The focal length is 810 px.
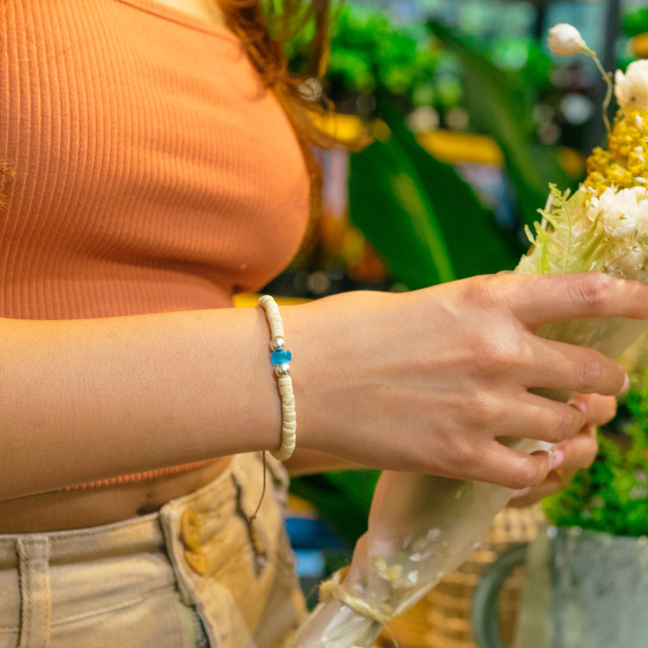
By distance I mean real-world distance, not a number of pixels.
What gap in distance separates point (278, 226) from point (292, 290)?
1.65 m

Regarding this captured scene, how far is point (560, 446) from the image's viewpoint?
2.03 ft

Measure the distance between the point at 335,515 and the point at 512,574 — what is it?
0.47 metres

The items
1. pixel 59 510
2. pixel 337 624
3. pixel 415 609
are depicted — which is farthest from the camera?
pixel 415 609

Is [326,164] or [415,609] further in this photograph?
[326,164]

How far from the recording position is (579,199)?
1.61ft

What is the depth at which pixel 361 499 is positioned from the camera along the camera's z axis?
1.44 m

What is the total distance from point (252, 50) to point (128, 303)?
0.28 meters

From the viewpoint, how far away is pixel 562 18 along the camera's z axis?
2.87 meters

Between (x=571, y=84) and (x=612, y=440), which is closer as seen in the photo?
(x=612, y=440)

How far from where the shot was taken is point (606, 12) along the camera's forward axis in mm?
2093

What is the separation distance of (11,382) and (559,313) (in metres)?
0.29

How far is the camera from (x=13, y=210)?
49 cm

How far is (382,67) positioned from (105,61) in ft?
6.19

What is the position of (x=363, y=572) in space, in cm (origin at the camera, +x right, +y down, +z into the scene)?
(3, 18, 60)

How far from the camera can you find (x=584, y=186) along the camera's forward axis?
0.52m

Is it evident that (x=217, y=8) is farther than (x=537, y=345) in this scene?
Yes

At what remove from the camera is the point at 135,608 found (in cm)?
53

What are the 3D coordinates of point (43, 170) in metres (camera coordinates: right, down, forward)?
(-0.17, -0.09, 0.49)

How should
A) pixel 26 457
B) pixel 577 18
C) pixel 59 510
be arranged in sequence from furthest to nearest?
pixel 577 18, pixel 59 510, pixel 26 457

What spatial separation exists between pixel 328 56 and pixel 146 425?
0.59m

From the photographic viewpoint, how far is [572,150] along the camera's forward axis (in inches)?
98.0

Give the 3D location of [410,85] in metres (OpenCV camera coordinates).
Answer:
(0.25, -0.69, 2.37)
